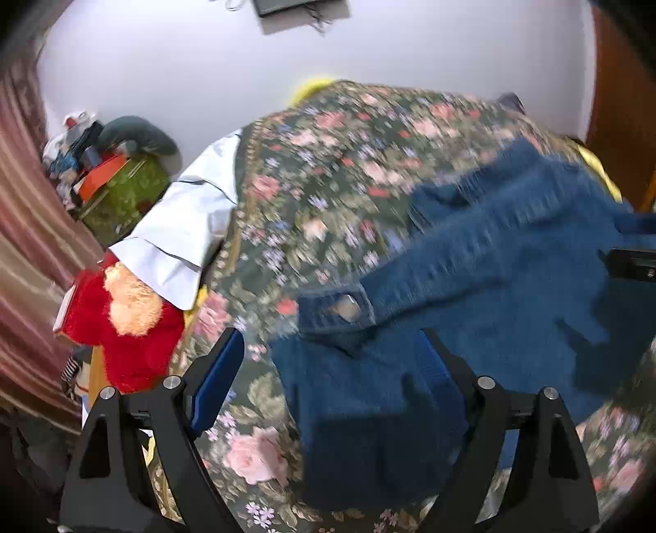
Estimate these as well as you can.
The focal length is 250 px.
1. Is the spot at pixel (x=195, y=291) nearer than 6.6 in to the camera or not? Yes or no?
no
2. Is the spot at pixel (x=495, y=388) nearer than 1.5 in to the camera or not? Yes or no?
no
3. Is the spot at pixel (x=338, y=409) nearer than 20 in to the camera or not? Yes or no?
yes
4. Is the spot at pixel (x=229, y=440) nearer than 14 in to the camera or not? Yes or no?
yes
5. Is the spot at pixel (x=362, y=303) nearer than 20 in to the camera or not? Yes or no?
yes
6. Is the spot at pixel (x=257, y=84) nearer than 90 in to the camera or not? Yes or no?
yes
